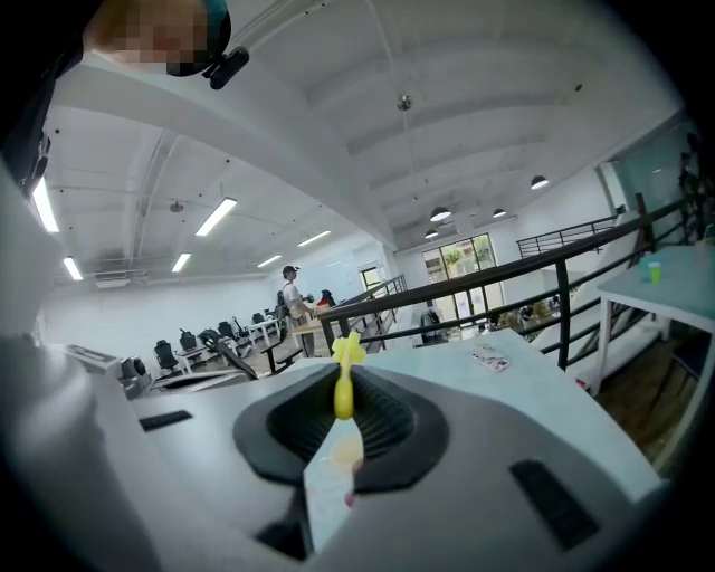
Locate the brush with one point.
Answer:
(343,381)

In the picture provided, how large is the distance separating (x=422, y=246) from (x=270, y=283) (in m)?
5.866

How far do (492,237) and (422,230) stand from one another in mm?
2719

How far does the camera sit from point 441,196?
498.2 cm

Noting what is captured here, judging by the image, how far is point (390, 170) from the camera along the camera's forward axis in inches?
139.45

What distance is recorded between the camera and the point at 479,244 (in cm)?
522.7

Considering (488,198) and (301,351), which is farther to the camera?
(488,198)

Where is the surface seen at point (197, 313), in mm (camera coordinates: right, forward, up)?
(-4590, 4027, -879)

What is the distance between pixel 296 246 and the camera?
19.244 ft

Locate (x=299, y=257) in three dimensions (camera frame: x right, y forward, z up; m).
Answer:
(-1.775, 5.889, 0.966)

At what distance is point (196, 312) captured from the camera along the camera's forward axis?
13.144 feet

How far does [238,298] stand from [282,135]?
5763mm

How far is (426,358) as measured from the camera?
25.44 inches

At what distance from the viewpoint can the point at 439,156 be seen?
10.553 ft

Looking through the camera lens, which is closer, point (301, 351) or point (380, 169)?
point (301, 351)

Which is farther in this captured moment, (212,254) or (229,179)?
(212,254)

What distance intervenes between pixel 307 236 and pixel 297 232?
0.449 meters

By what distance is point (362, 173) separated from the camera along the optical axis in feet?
11.535
